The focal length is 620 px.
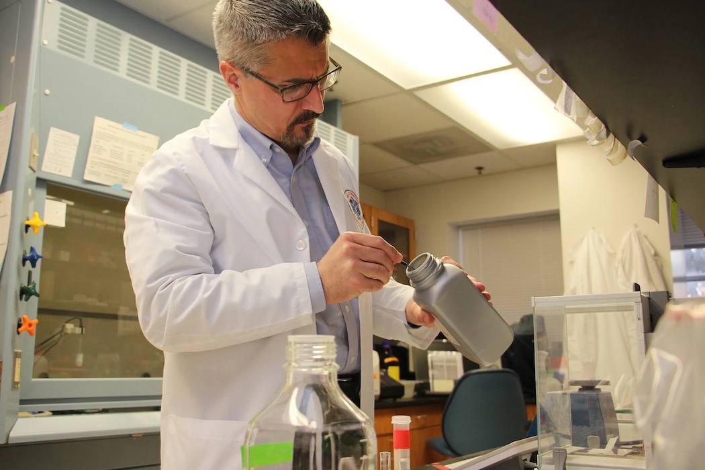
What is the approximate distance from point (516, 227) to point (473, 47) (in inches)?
91.2

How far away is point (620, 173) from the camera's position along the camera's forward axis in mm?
3828

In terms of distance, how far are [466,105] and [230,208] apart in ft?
8.60

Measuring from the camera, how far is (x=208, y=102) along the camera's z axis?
254 cm

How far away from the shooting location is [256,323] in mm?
903

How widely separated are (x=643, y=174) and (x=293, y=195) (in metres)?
3.13

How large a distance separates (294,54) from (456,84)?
7.17 ft

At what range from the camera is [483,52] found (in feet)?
9.29

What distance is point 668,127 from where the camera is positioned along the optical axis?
0.90 m

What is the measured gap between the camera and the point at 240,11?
3.69 ft

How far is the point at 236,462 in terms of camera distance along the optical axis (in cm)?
95

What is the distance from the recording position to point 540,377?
3.59 feet

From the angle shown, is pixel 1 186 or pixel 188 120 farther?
pixel 188 120

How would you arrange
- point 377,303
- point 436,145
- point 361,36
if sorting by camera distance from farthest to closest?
point 436,145 > point 361,36 > point 377,303

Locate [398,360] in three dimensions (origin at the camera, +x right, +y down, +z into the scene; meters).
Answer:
(0.30, 0.82, 4.04)

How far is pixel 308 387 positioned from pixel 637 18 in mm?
472

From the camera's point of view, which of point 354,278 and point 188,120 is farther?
point 188,120

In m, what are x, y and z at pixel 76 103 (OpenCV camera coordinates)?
(-0.89, -0.42, 1.98)

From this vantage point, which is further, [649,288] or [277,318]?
[649,288]

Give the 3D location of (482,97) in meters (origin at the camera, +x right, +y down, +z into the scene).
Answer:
(0.71, -0.75, 3.35)

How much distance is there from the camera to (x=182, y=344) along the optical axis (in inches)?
36.5

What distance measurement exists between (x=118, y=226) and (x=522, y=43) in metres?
1.82

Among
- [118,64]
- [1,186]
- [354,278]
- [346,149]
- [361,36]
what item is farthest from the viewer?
[346,149]
